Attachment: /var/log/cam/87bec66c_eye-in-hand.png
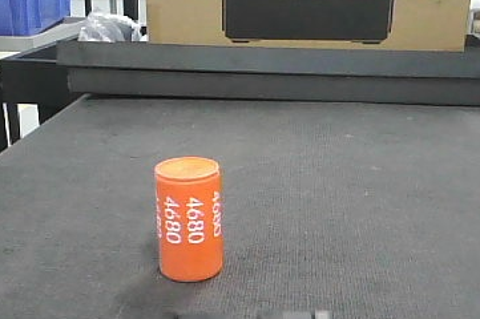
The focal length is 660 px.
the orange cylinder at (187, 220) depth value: 0.450 meters
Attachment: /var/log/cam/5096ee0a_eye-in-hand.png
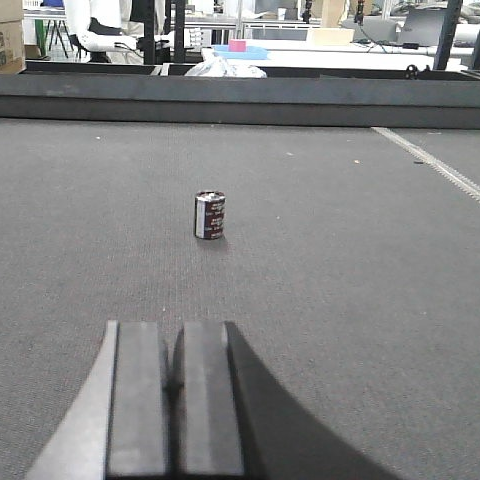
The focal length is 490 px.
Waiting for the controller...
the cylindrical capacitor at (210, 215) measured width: 0.030 meters
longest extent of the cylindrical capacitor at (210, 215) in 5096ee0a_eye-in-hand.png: 0.048 meters
